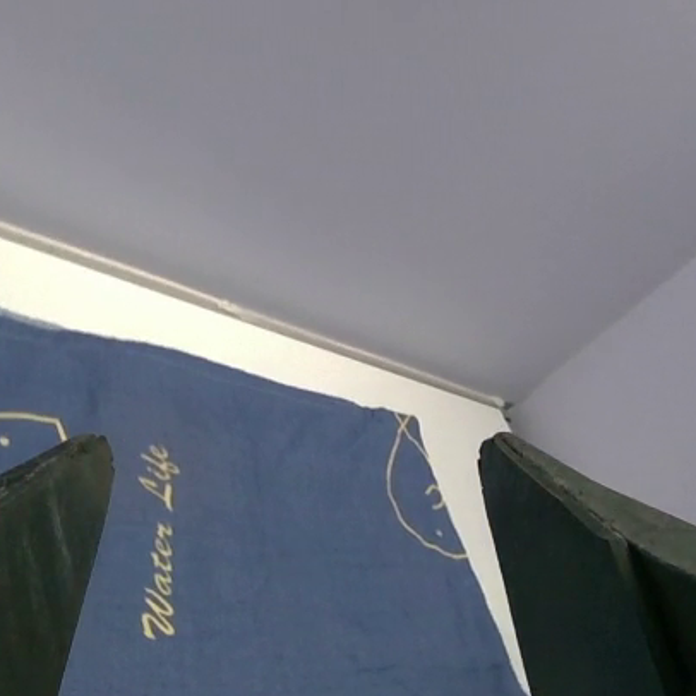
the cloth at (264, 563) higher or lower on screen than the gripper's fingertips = lower
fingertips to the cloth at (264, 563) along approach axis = 0.14m
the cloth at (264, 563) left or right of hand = left
